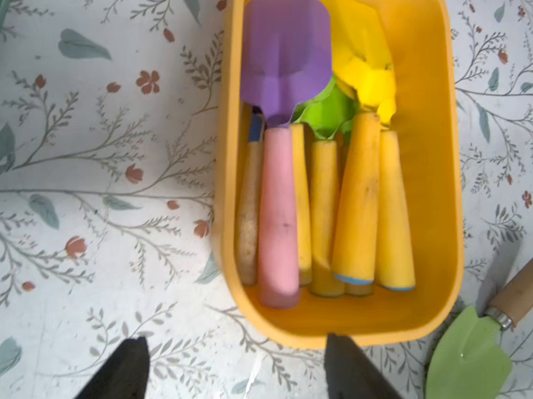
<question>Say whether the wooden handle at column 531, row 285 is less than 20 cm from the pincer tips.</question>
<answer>no</answer>
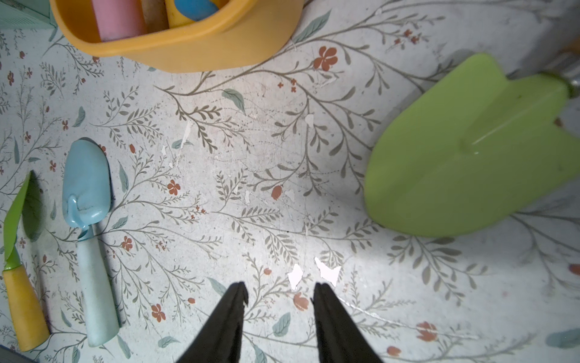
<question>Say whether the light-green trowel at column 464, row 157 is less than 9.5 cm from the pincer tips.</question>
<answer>no</answer>
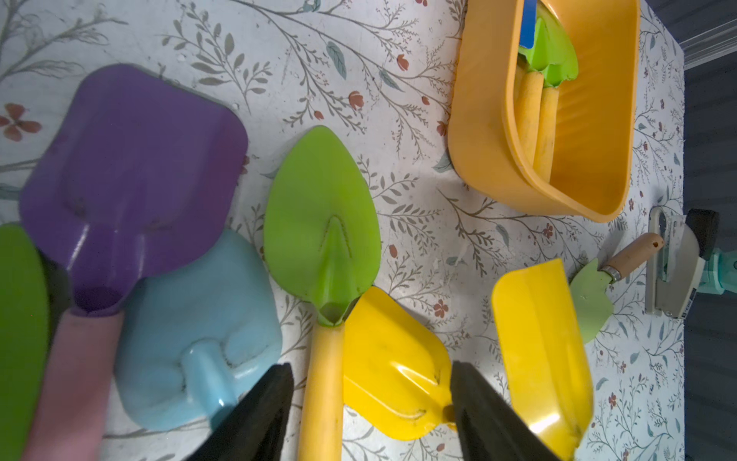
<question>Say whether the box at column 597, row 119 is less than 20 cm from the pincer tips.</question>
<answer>no</answer>
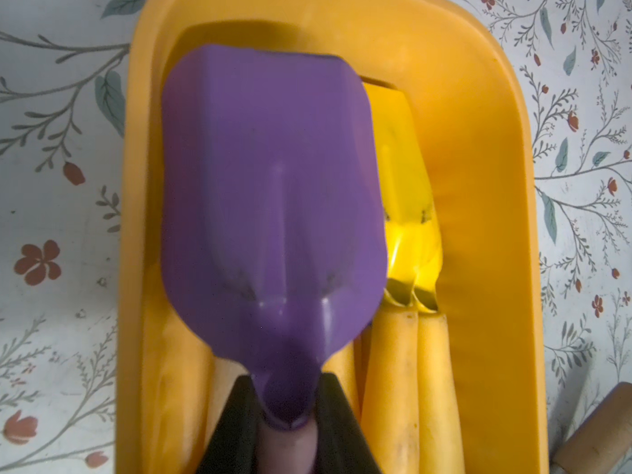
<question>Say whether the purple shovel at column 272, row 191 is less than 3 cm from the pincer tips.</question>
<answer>no</answer>
